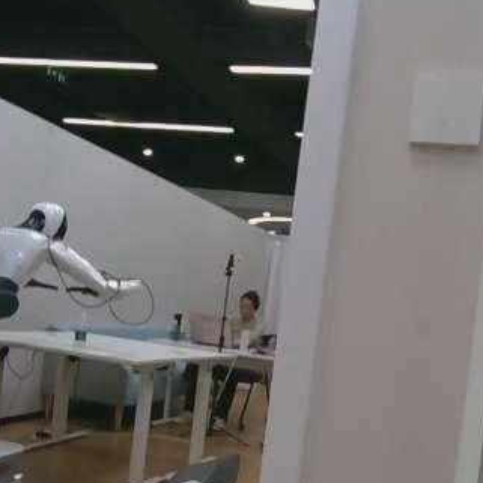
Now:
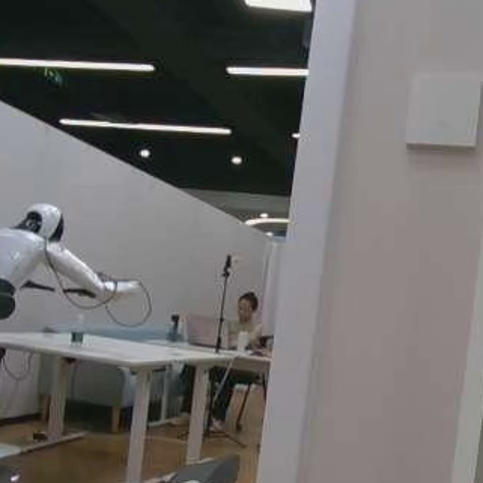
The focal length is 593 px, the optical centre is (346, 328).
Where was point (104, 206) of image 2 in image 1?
[107, 205]
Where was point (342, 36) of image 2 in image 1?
[345, 35]
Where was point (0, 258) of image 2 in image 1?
[4, 256]
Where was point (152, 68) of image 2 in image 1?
[155, 67]
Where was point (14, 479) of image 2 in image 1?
[17, 477]
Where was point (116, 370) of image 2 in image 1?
[119, 369]
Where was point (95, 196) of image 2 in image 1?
[98, 195]
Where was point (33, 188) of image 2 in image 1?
[36, 187]
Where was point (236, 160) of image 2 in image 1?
[239, 159]
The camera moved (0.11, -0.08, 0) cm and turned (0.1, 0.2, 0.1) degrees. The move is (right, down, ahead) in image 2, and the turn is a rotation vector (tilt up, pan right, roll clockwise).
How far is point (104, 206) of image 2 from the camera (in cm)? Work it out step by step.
Match in image 1: (107, 205)
Lens distortion: small
Corrected for the turn = (107, 205) rotated by (-0.1, -0.2, -0.1) degrees = (104, 206)
Shift in x = 104 - 104 = 0 px, too small to triangulate
Depth by eye: about 483.2 cm
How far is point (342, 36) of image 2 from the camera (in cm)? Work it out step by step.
Match in image 1: (345, 35)
Lens distortion: small
Corrected for the turn = (345, 35) rotated by (-0.1, -0.2, -0.1) degrees = (342, 36)
Shift in x = 342 - 342 = 0 px, too small to triangulate
Depth by eye: about 73.4 cm
